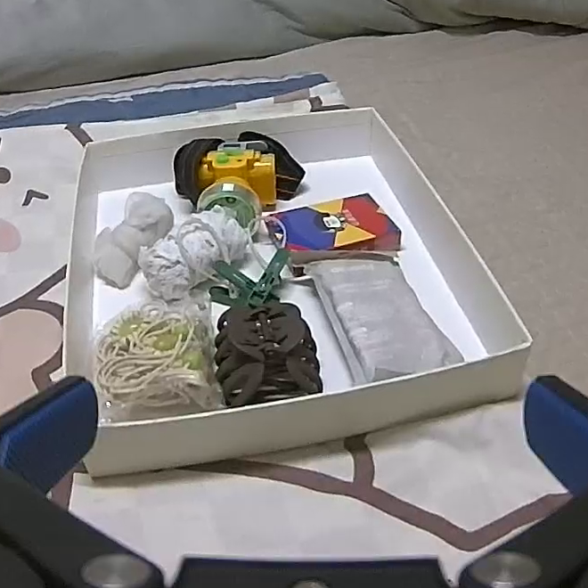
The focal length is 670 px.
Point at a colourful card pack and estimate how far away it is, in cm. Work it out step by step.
Position in the image: (344, 224)
Edges: (268, 223), (394, 222)
Size in the image = √((394 - 268)² + (223 - 222)²) = 126 px
Physical size ≈ 9.7 cm
Depth = focal length × physical size / size in the image = 670 × 9.7 / 126 = 51.6 cm
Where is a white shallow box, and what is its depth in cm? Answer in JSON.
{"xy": [348, 151], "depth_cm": 61.9}
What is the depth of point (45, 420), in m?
0.103
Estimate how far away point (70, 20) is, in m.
0.748
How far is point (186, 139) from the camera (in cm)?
58.3
